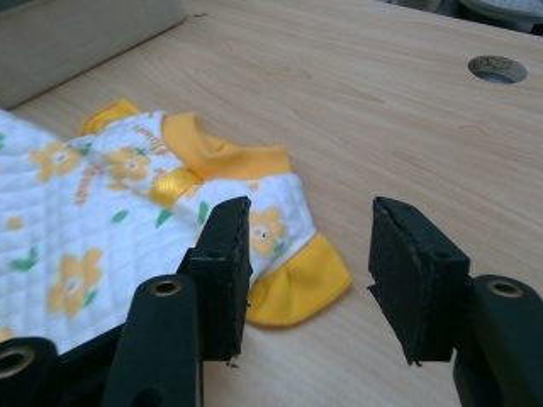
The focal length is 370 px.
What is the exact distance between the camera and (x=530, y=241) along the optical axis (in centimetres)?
20.8

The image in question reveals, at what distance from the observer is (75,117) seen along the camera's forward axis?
317 mm

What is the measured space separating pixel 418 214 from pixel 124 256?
118 mm

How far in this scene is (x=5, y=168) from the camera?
19.5 cm

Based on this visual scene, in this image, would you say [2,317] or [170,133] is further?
[170,133]

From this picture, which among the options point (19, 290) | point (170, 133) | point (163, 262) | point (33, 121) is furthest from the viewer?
point (33, 121)

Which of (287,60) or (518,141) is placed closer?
(518,141)

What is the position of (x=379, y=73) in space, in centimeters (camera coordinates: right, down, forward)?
(9.8, -11.8, 33.2)

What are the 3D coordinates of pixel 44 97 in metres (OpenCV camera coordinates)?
(-0.208, -0.098, 0.341)

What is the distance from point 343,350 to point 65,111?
30.2 centimetres

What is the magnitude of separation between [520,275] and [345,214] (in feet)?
0.33

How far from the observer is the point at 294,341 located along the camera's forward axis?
0.591ft

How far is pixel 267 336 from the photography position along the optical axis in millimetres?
183

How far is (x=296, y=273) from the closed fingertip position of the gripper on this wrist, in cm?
8.7

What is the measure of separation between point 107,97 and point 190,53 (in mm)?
98

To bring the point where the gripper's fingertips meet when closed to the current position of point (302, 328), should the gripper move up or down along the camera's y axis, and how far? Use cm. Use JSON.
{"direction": "down", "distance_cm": 5.4}

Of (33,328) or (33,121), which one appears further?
(33,121)

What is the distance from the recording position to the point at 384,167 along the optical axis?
0.833 feet

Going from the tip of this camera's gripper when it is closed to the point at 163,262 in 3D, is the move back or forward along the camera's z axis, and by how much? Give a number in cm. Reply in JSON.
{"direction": "forward", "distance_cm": 3.2}

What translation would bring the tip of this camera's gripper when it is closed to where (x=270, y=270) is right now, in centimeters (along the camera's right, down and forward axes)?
(-1.2, 2.7, 8.1)

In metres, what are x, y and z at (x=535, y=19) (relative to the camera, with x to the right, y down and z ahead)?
(1.036, -0.722, 1.415)

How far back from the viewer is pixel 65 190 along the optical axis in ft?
0.61

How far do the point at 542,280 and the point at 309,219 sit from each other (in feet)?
0.42

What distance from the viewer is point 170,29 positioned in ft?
1.37

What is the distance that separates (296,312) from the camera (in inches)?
7.28

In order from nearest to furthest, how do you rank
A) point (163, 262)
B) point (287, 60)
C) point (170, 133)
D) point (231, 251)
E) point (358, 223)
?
point (231, 251)
point (163, 262)
point (358, 223)
point (170, 133)
point (287, 60)

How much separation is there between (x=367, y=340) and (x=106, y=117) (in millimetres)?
256
